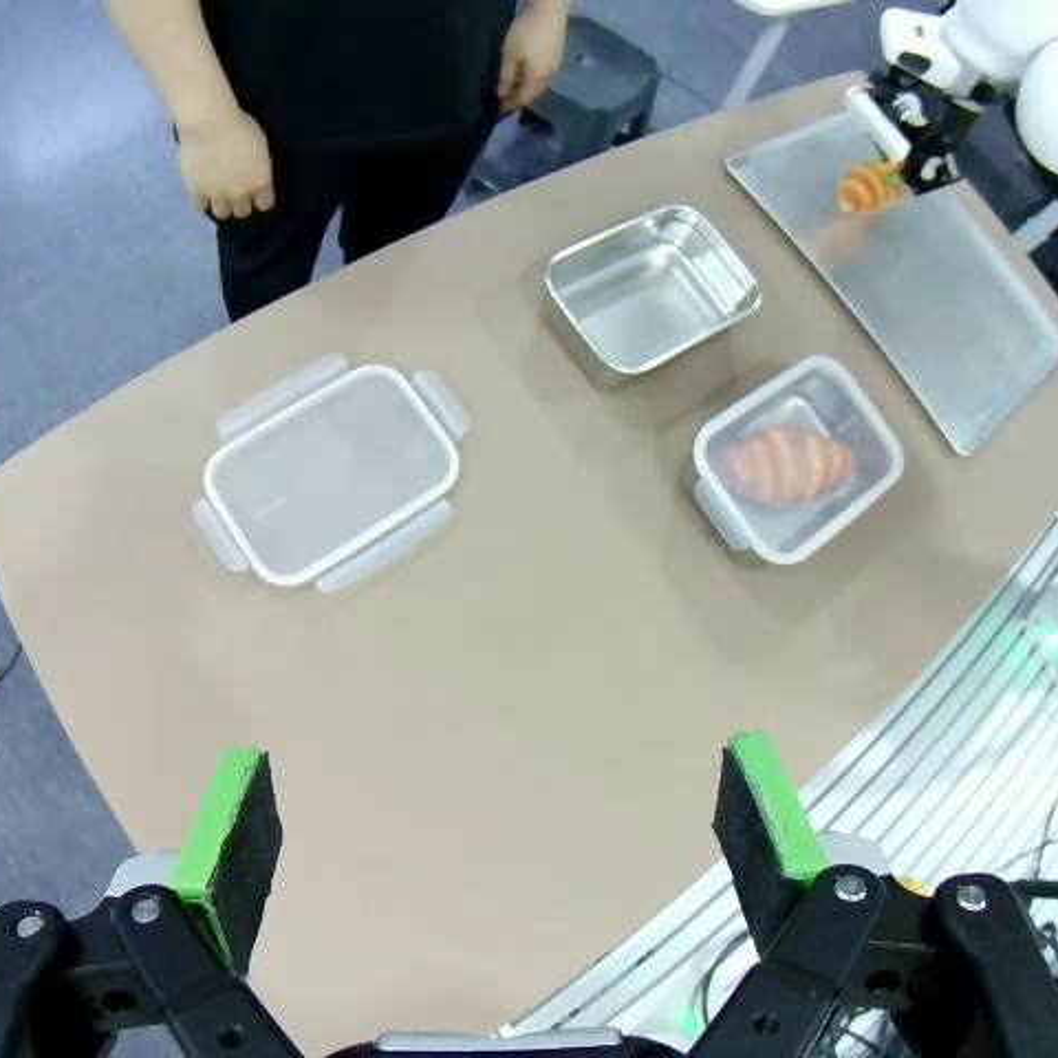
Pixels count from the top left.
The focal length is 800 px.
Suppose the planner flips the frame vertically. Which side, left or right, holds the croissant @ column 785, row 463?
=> right
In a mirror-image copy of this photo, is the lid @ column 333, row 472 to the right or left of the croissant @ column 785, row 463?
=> right
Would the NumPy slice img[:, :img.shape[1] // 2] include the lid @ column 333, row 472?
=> yes
